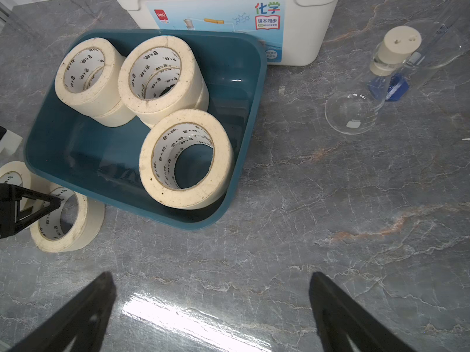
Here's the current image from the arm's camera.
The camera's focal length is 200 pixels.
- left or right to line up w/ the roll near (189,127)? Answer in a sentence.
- Measured against the claw, the roll near (189,127) lies left.
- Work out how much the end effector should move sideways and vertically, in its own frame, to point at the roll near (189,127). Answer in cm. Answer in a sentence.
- To center the roll near (189,127) on the tool axis, the gripper moves 2.8 cm left and 2.1 cm up.
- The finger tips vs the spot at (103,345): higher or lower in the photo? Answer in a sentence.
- In the photo, the finger tips appear higher than the spot at (103,345).
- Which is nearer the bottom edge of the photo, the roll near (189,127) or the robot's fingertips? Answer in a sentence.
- The robot's fingertips are nearer the bottom of the photo than the roll near (189,127).
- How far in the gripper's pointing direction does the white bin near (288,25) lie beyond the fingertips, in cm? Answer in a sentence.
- Along the tool axis, the white bin near (288,25) sits beyond the tool tip by 22.1 cm.
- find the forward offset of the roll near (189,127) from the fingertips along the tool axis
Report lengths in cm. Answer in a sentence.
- Ignoring sideways offset, the roll near (189,127) is ahead of the fingertips along the gripper's pointing direction by 18.9 cm.
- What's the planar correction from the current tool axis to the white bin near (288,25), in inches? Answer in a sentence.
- To line the gripper up with the white bin near (288,25) in its own frame, it should move 3.6 in right and 5.0 in up.
